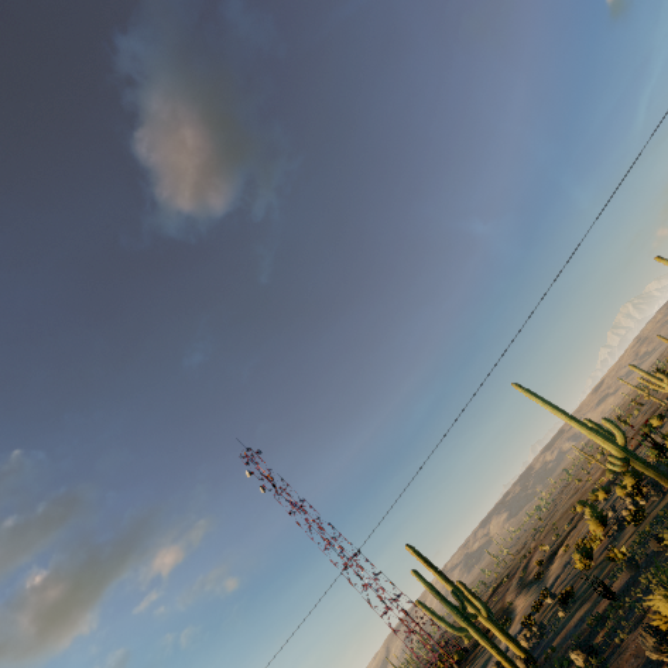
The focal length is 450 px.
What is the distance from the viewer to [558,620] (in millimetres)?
28892

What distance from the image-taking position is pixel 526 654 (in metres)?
26.0

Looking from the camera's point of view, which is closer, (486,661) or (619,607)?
(619,607)

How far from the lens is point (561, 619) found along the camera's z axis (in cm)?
2769

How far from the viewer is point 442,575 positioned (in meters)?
29.4

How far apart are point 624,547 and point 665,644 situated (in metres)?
19.4

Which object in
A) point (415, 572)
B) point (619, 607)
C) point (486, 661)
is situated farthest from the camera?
point (486, 661)

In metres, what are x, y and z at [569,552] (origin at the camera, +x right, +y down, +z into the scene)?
(30.00, 28.25, 55.51)

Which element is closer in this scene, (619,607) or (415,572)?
(619,607)

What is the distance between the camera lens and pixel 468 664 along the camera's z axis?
60.6m

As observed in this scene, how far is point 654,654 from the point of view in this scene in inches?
508

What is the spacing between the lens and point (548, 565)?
6947 cm

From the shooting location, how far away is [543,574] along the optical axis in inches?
2580

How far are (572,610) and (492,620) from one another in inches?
212

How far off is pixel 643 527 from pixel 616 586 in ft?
24.2

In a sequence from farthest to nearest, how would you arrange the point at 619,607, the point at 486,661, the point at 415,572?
the point at 486,661 > the point at 415,572 > the point at 619,607

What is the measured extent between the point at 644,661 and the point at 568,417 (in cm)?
1344

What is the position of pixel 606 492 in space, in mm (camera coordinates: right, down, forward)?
(39257, 23313, 63914)

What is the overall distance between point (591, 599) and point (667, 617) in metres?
16.1

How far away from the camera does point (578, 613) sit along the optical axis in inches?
1015

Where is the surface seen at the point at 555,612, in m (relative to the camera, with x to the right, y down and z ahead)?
(16.38, 20.75, 31.74)

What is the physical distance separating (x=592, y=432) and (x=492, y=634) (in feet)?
180
